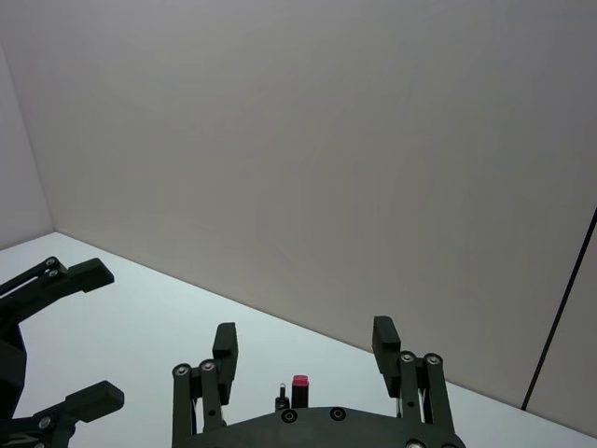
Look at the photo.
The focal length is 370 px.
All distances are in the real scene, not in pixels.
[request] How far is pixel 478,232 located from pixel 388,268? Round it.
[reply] 11 cm.
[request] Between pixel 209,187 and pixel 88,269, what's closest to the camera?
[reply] Pixel 88,269.
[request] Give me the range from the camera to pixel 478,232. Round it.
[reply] 39 cm.
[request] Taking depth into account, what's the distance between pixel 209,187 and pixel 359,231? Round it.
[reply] 24 cm.
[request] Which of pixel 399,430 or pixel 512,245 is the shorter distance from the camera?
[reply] Pixel 399,430.
